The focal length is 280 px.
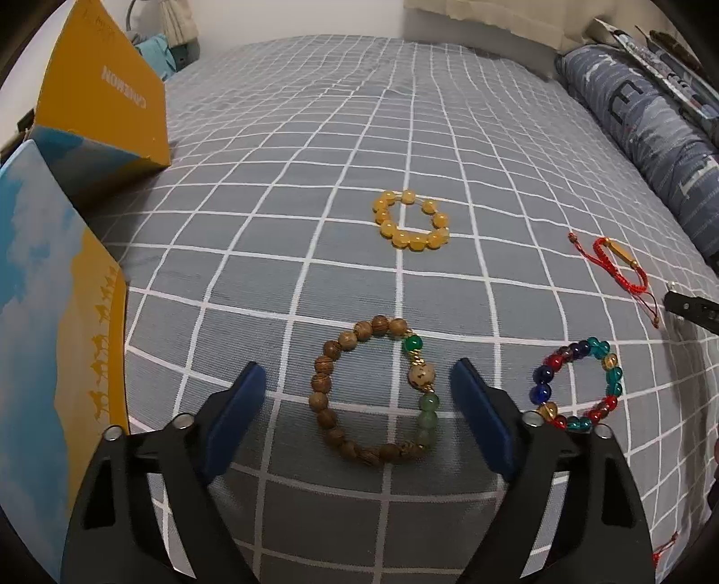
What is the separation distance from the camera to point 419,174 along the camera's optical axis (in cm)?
21.1

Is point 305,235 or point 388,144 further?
point 388,144

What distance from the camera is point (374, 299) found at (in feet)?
0.450

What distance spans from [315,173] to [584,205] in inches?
11.01

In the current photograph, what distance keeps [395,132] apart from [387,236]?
180 mm

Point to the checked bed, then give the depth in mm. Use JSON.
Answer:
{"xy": [314, 135], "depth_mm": 257}

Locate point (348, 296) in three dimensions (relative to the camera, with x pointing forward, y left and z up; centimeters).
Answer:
(13.8, 0.5, 0.0)

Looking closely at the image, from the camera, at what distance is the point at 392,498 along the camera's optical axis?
0.087 m

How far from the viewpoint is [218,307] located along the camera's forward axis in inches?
5.20

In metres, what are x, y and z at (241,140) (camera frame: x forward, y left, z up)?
(0.258, 0.131, 0.175)

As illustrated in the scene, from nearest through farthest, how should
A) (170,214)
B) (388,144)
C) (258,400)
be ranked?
(258,400), (170,214), (388,144)

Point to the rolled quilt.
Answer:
(652, 129)

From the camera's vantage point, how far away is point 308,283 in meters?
0.142

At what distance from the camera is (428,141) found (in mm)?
257

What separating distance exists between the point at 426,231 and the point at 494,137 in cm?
25.4

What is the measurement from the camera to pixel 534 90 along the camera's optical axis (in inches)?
19.89

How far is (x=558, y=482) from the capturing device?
0.083 m

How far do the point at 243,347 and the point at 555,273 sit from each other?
19.2 cm

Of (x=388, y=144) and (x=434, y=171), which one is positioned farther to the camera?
(x=388, y=144)
